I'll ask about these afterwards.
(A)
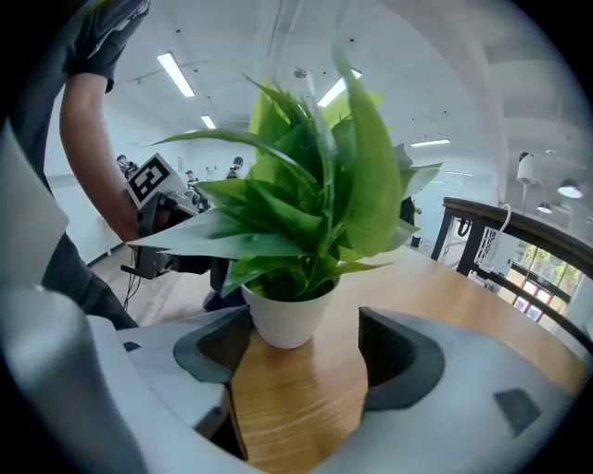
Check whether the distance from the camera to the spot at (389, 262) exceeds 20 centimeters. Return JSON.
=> {"value": true}
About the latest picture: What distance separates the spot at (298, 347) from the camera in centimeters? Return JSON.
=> {"value_cm": 15.9}
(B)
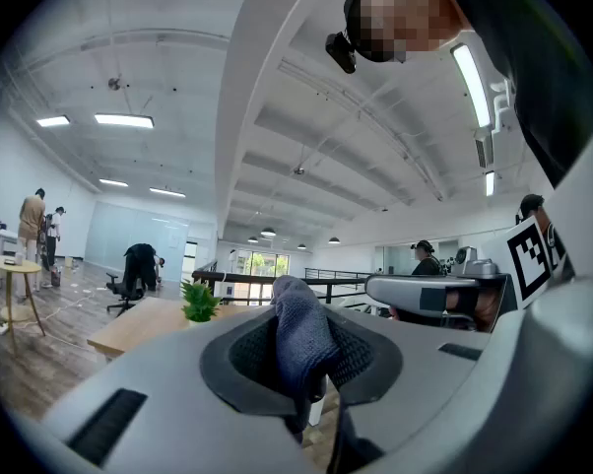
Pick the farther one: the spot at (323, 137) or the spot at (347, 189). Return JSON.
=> {"value": "spot at (347, 189)"}
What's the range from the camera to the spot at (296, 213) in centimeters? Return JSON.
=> {"value_cm": 605.6}
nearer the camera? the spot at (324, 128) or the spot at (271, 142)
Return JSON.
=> {"value": "spot at (324, 128)"}
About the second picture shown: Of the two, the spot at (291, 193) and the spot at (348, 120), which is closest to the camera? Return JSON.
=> {"value": "spot at (348, 120)"}
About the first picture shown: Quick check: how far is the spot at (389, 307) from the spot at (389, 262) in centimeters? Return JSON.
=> {"value_cm": 24.4}
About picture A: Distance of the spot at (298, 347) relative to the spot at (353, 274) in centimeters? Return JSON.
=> {"value_cm": 24.3}
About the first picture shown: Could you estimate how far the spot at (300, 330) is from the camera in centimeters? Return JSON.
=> {"value_cm": 14.2}
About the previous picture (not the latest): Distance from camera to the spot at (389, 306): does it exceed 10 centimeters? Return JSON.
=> {"value": true}
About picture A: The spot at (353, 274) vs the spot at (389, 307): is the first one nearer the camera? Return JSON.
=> {"value": false}
